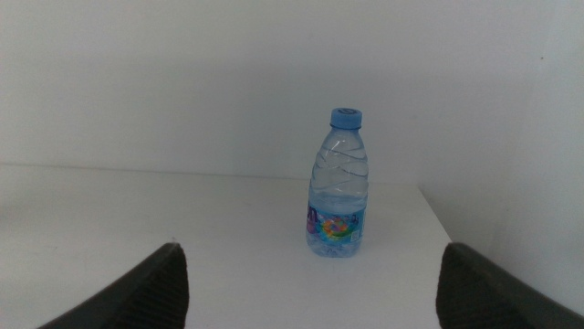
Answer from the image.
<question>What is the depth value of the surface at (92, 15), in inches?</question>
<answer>approximately 22.2 inches</answer>
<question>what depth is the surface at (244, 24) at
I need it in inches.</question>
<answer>approximately 22.5 inches</answer>
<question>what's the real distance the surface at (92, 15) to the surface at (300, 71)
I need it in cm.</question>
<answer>approximately 29.3 centimetres</answer>
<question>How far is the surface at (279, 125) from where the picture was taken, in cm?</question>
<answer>approximately 63.1 centimetres</answer>
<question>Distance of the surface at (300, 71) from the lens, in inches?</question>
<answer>approximately 23.6 inches</answer>
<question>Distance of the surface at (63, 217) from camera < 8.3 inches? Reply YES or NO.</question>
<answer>NO</answer>
